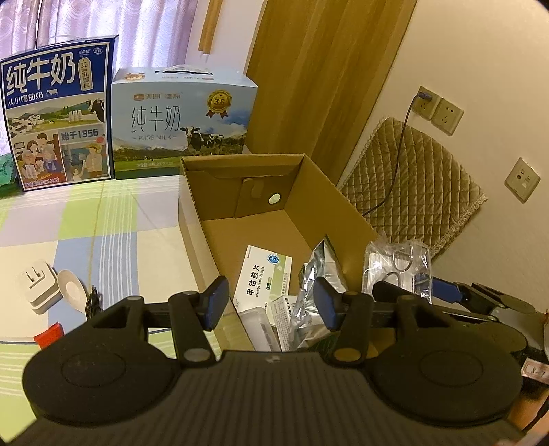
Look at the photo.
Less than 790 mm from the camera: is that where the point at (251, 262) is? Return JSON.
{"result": true}

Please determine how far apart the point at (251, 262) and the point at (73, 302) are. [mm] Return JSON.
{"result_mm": 266}

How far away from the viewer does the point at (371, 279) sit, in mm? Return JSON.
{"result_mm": 223}

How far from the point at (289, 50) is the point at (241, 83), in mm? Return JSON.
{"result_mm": 221}

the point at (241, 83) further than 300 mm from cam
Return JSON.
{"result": true}

